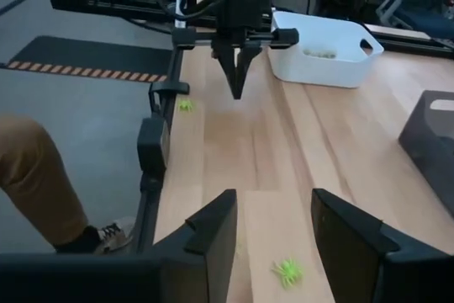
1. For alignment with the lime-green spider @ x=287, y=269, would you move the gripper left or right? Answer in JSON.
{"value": "right"}
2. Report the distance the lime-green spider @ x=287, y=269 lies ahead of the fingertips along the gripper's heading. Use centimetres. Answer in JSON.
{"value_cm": 12.4}
